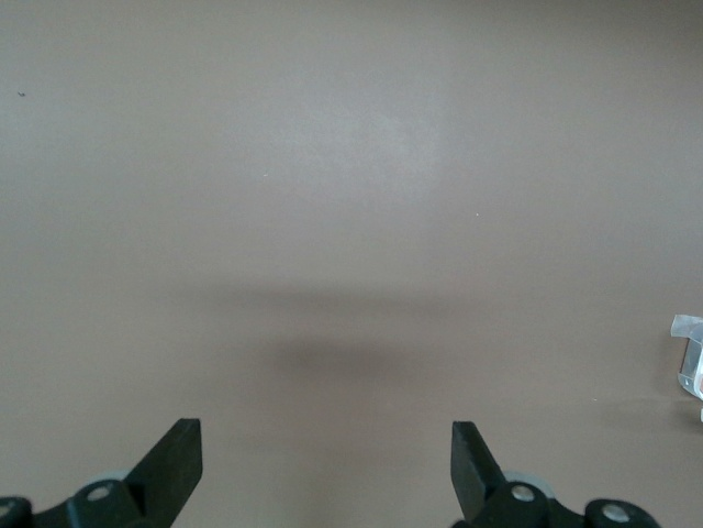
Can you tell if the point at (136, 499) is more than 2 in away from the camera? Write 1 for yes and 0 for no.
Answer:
1
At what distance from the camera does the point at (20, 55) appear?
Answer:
approximately 20.1 in
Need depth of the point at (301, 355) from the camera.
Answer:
approximately 22.6 in
